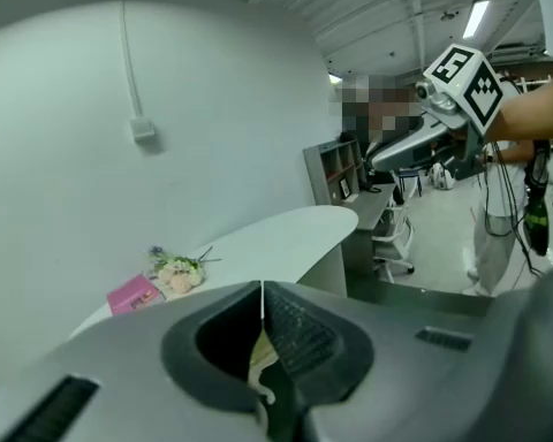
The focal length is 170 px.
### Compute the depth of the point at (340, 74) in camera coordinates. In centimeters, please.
291.7

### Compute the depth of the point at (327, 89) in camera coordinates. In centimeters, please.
149.6

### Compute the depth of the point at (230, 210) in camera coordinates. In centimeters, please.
85.9

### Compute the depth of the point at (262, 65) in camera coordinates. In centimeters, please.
91.2

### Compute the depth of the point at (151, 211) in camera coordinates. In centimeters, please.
60.2

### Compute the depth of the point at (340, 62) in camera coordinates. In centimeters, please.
245.5

